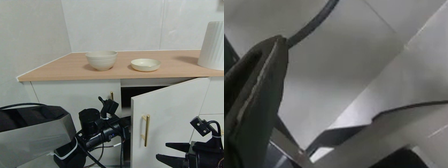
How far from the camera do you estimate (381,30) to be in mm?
919

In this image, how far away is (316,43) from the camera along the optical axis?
2.835ft

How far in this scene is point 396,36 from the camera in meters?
0.95

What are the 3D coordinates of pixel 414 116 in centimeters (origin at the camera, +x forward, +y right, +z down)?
(57.5, 12.2, 5.1)

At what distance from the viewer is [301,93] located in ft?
3.08

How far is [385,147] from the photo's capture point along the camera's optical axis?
0.59 m

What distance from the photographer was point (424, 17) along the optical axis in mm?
946

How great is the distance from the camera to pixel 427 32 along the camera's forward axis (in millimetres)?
948

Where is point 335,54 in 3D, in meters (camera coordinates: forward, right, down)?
(0.906, 0.001, -0.070)

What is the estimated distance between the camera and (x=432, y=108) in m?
0.56

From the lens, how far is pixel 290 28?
0.81 metres
